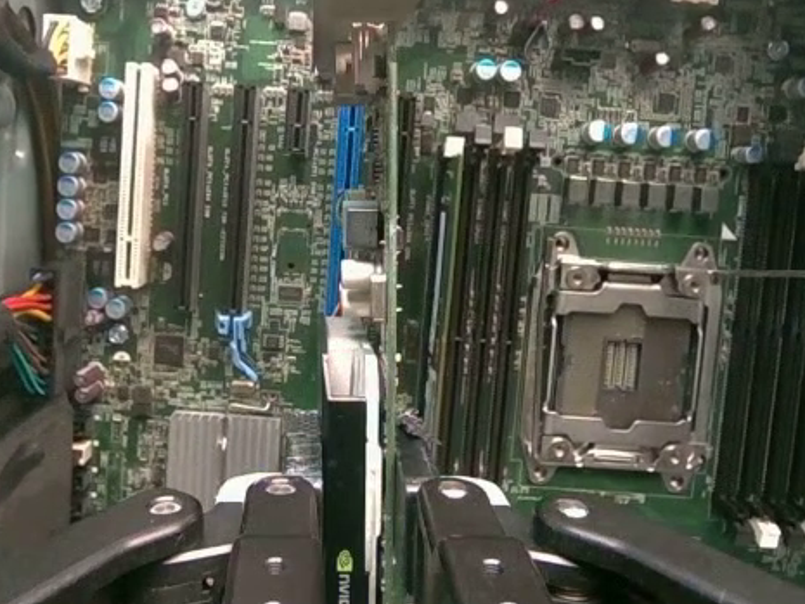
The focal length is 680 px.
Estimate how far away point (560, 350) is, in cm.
27.1
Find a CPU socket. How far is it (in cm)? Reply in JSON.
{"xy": [622, 334], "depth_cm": 27.1}
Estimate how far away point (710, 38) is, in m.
0.27
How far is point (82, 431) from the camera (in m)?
0.27
